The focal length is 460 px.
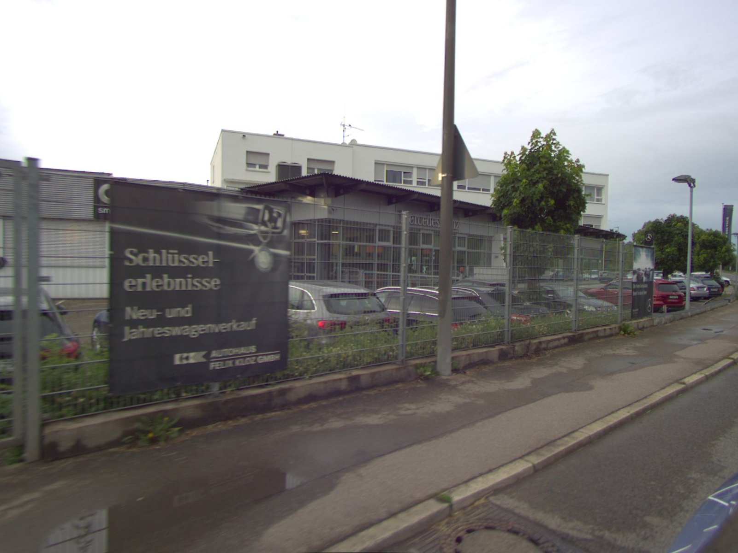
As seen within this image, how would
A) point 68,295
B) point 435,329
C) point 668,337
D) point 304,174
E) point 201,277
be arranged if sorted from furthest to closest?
point 304,174 > point 668,337 > point 435,329 > point 201,277 > point 68,295

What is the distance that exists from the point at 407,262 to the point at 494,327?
2568 millimetres

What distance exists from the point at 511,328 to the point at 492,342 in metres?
0.41

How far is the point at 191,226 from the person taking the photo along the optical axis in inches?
159

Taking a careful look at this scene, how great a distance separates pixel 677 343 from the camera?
961 centimetres

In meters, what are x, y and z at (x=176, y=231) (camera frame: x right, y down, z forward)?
(-1.68, -0.38, 3.95)

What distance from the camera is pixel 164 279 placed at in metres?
3.89

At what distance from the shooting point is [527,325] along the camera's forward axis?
26.9 ft

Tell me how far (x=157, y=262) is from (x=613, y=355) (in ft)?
24.5

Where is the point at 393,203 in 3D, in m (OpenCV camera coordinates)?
(1.21, -3.54, 23.00)

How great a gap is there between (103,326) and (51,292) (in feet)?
1.47

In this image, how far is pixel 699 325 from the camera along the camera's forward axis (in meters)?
12.9

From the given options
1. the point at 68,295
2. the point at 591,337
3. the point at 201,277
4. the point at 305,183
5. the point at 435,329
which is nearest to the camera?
the point at 68,295

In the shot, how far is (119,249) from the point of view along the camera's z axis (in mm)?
3660

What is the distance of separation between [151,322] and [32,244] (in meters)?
1.03

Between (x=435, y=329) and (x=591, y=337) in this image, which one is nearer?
(x=435, y=329)

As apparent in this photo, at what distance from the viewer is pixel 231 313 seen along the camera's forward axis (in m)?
4.27

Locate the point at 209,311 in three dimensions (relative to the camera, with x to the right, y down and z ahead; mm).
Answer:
(-1457, 306, 4147)

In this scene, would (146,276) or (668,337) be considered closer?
(146,276)

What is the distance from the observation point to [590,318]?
394 inches

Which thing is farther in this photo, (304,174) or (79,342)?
(304,174)

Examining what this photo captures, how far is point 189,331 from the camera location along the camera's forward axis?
159 inches

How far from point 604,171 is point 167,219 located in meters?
50.3
